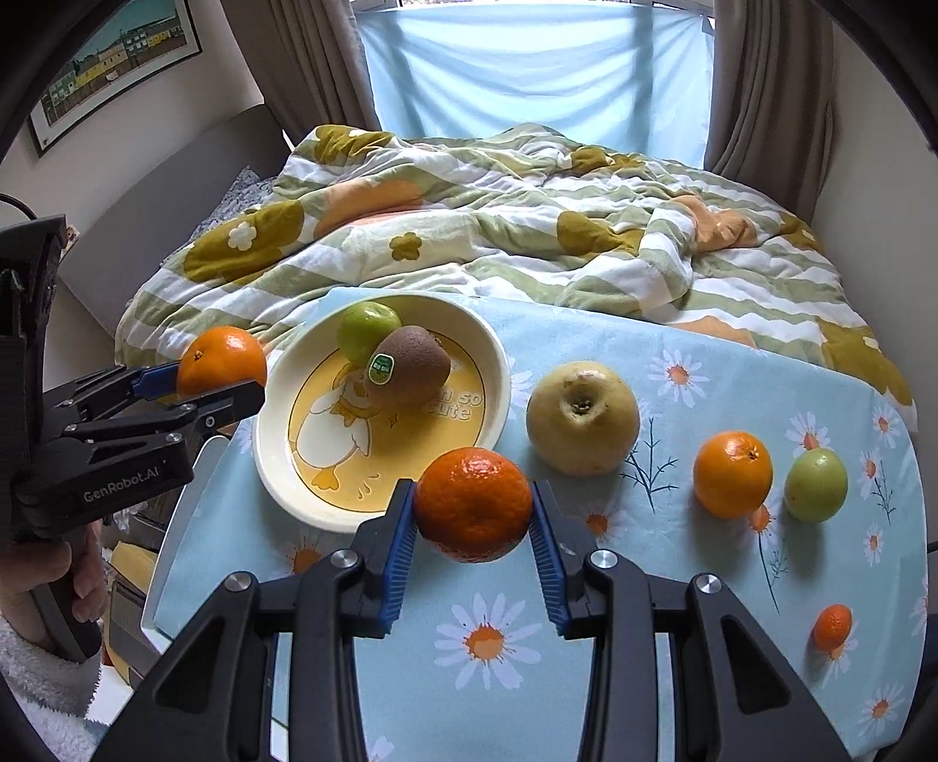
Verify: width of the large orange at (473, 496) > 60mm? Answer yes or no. no
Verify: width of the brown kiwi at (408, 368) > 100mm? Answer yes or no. no
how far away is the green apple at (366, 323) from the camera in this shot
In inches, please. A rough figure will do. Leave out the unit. 10
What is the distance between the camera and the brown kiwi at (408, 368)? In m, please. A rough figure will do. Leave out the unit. 0.24
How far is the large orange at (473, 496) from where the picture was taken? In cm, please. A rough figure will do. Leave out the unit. 10
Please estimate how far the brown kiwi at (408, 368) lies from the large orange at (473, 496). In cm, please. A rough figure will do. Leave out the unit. 15
